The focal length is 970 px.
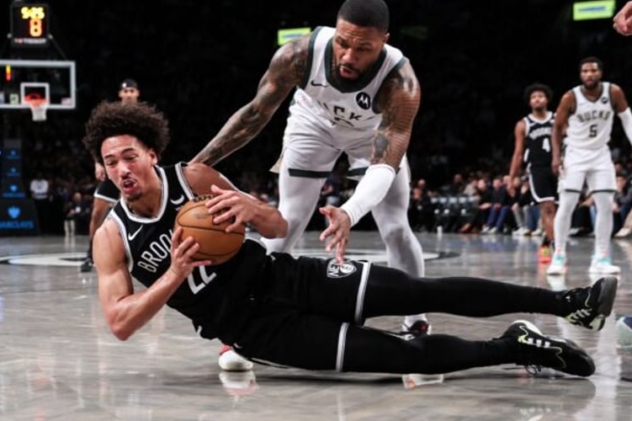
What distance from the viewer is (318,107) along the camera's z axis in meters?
4.31

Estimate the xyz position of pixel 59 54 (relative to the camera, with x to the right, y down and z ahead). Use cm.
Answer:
(-494, -300, 1874)

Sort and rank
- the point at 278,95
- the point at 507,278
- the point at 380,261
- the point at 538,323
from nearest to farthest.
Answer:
the point at 278,95
the point at 538,323
the point at 507,278
the point at 380,261

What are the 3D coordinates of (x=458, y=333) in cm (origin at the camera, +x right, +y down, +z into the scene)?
(67, 58, 460)

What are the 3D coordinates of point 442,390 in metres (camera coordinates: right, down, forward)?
(0.42, 0.59, 3.19)

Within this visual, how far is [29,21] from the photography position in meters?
16.2

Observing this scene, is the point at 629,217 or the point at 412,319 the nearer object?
the point at 412,319

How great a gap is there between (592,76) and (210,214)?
568 cm

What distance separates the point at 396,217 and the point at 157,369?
4.10ft

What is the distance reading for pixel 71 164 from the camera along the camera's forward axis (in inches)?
918

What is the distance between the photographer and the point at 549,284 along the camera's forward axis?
273 inches

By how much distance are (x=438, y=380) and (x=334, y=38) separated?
1.38 meters

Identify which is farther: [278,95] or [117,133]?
[278,95]

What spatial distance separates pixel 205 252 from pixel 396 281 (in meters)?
0.69

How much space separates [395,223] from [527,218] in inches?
521

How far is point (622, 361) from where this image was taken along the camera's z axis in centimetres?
375

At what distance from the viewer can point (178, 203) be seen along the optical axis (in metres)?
3.32

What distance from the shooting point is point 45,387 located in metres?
3.28

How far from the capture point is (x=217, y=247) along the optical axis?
312cm

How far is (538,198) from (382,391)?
6.73 meters

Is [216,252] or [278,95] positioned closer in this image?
[216,252]

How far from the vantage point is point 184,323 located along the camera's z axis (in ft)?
16.7

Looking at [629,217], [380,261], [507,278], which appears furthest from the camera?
[629,217]
